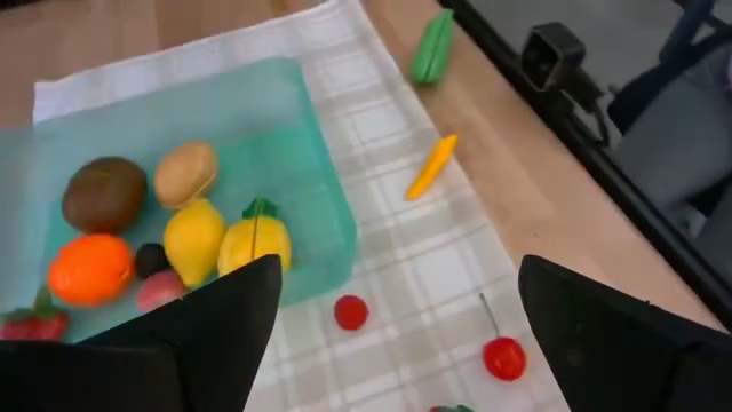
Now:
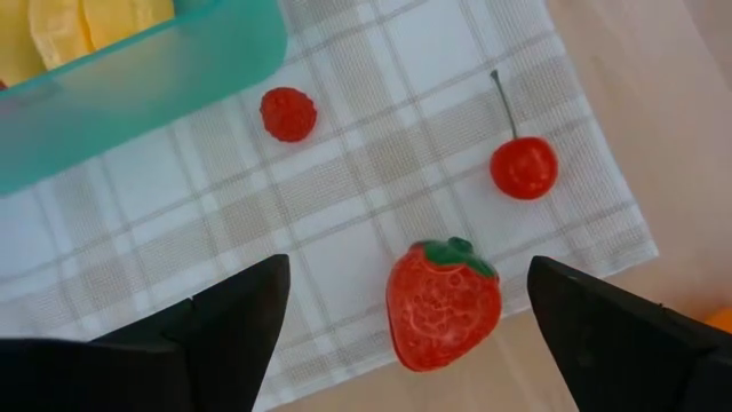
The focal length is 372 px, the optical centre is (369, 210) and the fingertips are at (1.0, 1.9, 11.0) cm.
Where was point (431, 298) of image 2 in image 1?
out of view
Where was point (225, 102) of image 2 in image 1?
[309, 301]
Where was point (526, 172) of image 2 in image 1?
[506, 361]
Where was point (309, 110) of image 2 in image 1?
[364, 310]
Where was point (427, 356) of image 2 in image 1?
out of view
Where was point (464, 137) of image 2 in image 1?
[464, 336]
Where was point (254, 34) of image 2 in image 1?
[341, 267]
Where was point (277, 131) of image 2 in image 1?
[342, 323]
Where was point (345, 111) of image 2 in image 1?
[386, 312]
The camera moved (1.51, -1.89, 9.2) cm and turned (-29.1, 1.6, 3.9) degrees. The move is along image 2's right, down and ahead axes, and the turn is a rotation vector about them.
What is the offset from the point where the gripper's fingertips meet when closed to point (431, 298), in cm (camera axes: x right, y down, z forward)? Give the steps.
Same point in image 1: out of view, so can't triangulate
Depth ~ 12.3 cm
Right of the camera = (x - centre x) * depth / focal length = (431 - 369) * 12.3 / 372 = 2.1 cm
Down from the camera = (y - centre y) * depth / focal length = (298 - 210) * 12.3 / 372 = 2.9 cm
Offset = (right, down, depth) - fingertips = (2.1, 2.9, 12.3) - (1.0, 1.9, 11.0) = (1.1, 1.0, 1.3) cm
Would the fingertips close on that exact spot? maybe
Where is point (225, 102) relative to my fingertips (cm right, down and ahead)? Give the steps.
Same point in image 1: (309, 301)
Lens distortion: small
Corrected for the turn = (309, 301) rotated by (29.1, -1.6, -3.9) degrees = (298, 112)
Shift in x = 298 - 225 = 73 px
Pixels from centre = 298 - 369 = -71 px
Depth = (focal length * move right - pixels from centre * move ahead) / shift = (372 * 1.51 - (-71) * 9.2) / 73 = (561.72 - (-653.2)) / 73 = 1214.92 / 73 = 16.6 cm
Right of the camera = (x - centre x) * depth / focal length = (225 - 369) * 16.6 / 372 = -6.4 cm
Down from the camera = (y - centre y) * depth / focal length = (102 - 210) * 16.6 / 372 = -4.8 cm
Offset = (right, down, depth) - fingertips = (-6.4, -4.8, 16.6) - (1.0, 1.9, 11.0) = (-7.4, -6.7, 5.6) cm
Would the fingertips close on that exact spot? no
